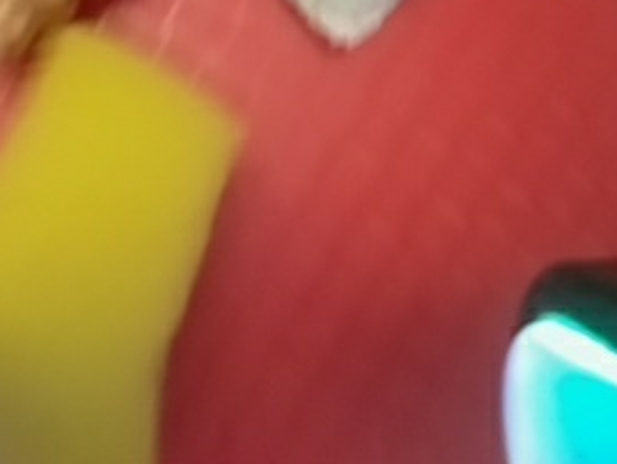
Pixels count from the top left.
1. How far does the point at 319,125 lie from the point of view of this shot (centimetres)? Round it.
12 centimetres.
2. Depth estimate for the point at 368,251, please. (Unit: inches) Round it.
5 inches.
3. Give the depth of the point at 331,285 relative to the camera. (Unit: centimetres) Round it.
13 centimetres.
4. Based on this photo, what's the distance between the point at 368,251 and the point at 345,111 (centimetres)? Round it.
2 centimetres.
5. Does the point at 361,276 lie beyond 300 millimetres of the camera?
No.
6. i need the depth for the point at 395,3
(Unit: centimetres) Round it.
11 centimetres.
